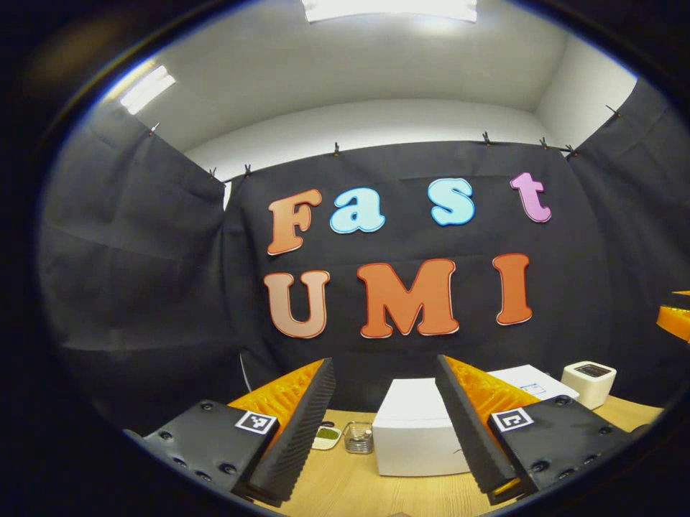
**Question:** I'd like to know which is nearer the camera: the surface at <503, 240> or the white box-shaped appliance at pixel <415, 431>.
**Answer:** white box-shaped appliance at pixel <415, 431>

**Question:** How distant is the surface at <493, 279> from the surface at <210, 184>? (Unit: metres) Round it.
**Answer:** 1.47

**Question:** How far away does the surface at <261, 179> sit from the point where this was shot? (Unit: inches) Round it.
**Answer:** 46

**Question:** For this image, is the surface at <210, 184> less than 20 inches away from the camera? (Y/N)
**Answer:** N

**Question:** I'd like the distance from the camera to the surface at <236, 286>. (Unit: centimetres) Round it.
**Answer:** 102

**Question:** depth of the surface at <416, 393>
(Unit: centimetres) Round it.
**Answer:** 46

